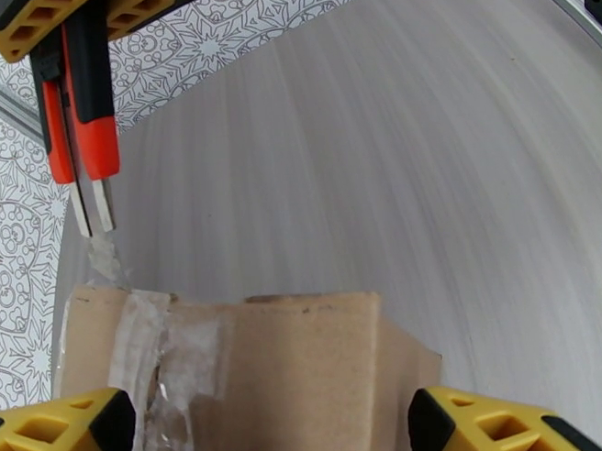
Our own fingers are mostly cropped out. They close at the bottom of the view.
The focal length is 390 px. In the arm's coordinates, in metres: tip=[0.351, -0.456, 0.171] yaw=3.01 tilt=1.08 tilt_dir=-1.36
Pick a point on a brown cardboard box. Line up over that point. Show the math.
Brown cardboard box: pixel (276, 399)
Where the gripper would land: (283, 416)
Gap right in the picture ≈ -0.002 m
Gap up in the picture ≈ 0.006 m
Picture right, in the arm's axes = (cos(yaw), sin(yaw)) = (cos(3.01), sin(3.01)) = (-0.991, 0.131)
Picture up, in the arm's axes = (-sin(yaw), cos(yaw)) = (-0.131, -0.991)
Move = gap right * picture right + gap up * picture up = -0.002 * (-0.991, 0.131) + 0.006 * (-0.131, -0.991) = (0.001, -0.006) m
Target = tip + move = (0.351, -0.456) + (0.001, -0.006) = (0.352, -0.462) m
Distance to move = sqrt(0.001^2 + (-0.006)^2) = 0.006 m
Already lined up (within 0.02 m)? 0.006 < 0.02, so yes
